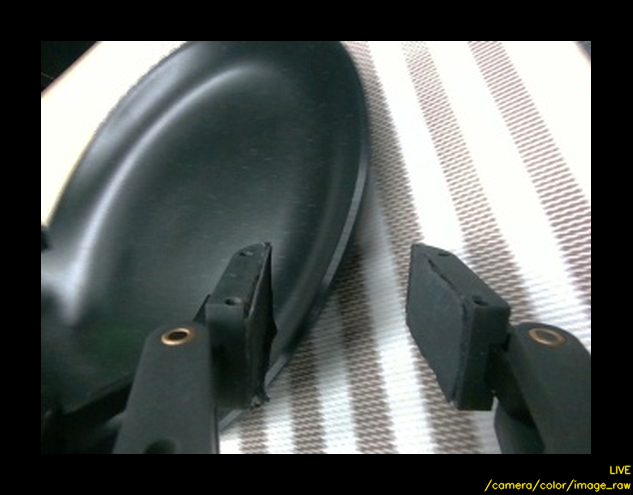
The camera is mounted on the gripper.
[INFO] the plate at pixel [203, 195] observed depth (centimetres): 18.8
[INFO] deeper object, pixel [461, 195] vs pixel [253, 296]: pixel [461, 195]
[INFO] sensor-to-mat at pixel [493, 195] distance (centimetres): 11.7
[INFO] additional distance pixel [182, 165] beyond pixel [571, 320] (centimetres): 10.9
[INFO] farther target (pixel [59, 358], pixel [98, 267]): pixel [98, 267]
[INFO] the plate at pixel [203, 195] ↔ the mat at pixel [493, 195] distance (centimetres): 13.3
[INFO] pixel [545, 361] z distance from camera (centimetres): 5.7
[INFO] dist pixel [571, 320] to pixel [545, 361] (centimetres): 4.9
